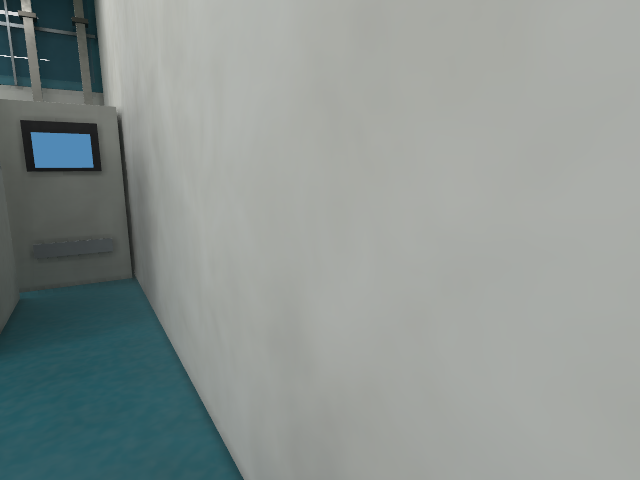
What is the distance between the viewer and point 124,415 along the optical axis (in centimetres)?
143.5

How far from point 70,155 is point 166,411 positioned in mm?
2490

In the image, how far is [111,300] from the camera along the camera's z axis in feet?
9.220

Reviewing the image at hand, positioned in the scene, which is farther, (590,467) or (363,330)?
(363,330)

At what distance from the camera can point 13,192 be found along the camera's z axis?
294.2cm

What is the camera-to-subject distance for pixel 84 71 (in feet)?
15.089

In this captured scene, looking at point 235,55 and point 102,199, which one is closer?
point 235,55

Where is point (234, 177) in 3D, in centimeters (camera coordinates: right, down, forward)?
(-20.5, -15.0, 93.8)

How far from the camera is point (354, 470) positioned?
59.3 cm

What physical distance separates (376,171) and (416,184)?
7.0 centimetres

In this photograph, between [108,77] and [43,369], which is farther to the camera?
[108,77]

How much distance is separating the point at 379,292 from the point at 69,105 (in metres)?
3.446

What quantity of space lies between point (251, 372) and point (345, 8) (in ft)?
2.645

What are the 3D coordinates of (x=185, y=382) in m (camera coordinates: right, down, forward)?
(-0.572, 0.606, 1.661)

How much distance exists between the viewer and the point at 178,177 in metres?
1.496

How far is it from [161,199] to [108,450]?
1.080 meters

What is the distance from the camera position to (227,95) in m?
0.925

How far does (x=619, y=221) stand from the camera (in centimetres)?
26.6

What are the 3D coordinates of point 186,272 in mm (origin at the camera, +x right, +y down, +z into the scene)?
(-525, 128, 1538)

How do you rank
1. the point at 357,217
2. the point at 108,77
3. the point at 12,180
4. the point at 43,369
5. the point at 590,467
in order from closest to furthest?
the point at 590,467 → the point at 357,217 → the point at 43,369 → the point at 12,180 → the point at 108,77

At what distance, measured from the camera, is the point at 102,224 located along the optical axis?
327.0 cm

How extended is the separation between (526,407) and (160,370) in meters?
1.748

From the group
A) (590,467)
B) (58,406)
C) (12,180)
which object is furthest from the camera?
(12,180)
